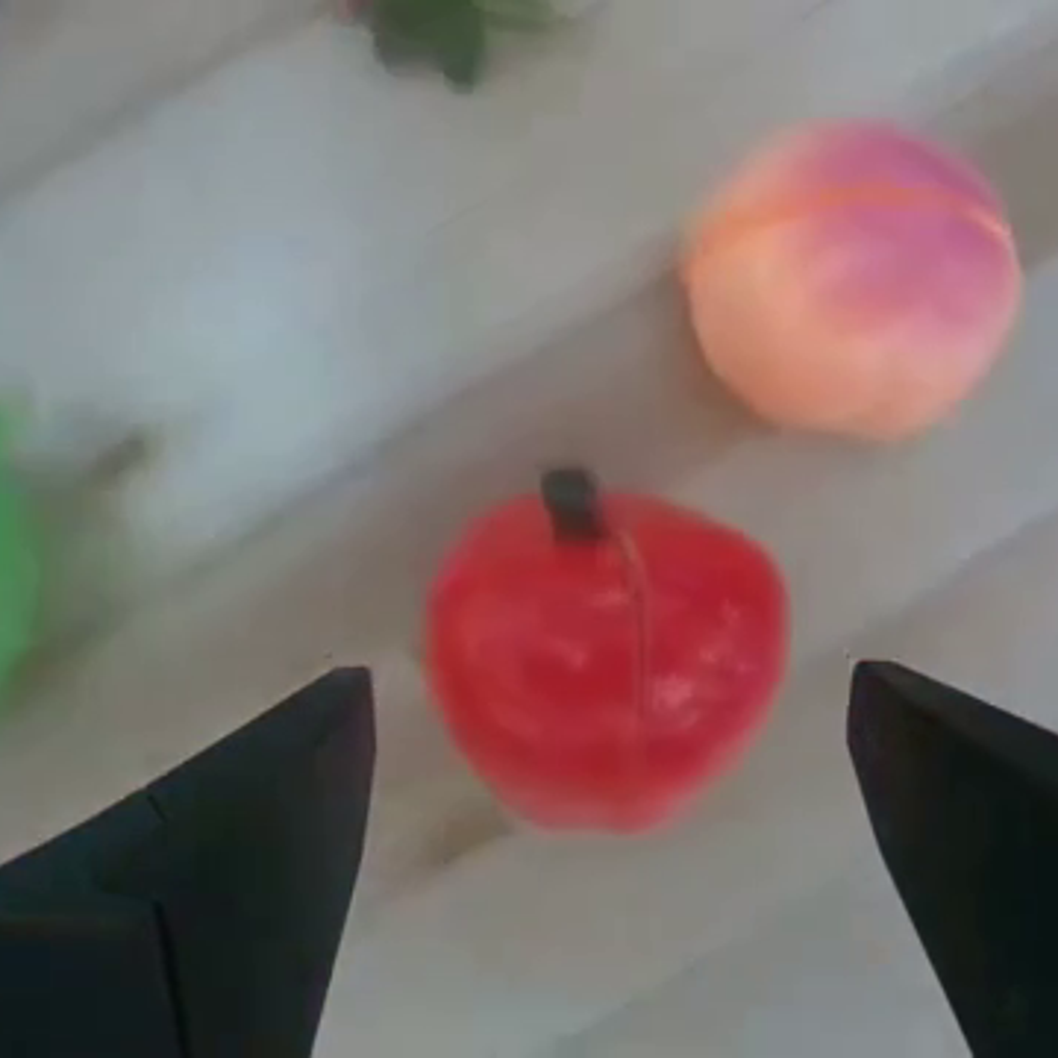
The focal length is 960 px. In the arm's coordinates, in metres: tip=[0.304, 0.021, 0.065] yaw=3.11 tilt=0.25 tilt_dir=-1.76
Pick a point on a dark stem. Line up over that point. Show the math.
Dark stem: at (574, 506)
Where the gripper would land: (587, 641)
Offset right in the image ~ -0.002 m
Offset up in the image ~ 0.019 m
Image right, in the arm's axes = (cos(yaw), sin(yaw)) = (cos(3.11), sin(3.11)) = (-1.000, 0.032)
Image up, in the arm's axes = (-sin(yaw), cos(yaw)) = (-0.032, -1.000)
Move = offset right * image right + offset up * image up = -0.002 * (-1.000, 0.032) + 0.019 * (-0.032, -1.000) = (0.001, -0.019) m
Target = tip + move = (0.304, 0.021) + (0.001, -0.019) = (0.305, 0.002) m
Length of the move = sqrt(0.001**2 + (-0.019)**2) = 0.019 m
Lined up already (within 0.02 m)? 0.019 < 0.02, so yes
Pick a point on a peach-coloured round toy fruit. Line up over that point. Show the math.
Peach-coloured round toy fruit: at (856, 274)
Where the gripper would land: (587, 641)
Offset right in the image ~ 0.042 m
Offset up in the image ~ 0.055 m
Image right, in the arm's axes = (cos(yaw), sin(yaw)) = (cos(3.11), sin(3.11)) = (-1.000, 0.032)
Image up, in the arm's axes = (-sin(yaw), cos(yaw)) = (-0.032, -1.000)
Move = offset right * image right + offset up * image up = 0.042 * (-1.000, 0.032) + 0.055 * (-0.032, -1.000) = (-0.044, -0.054) m
Target = tip + move = (0.304, 0.021) + (-0.044, -0.054) = (0.260, -0.033) m
Length of the move = sqrt((-0.044)**2 + (-0.054)**2) = 0.070 m
Lined up already (within 0.02 m)? 0.070 >= 0.02, so no
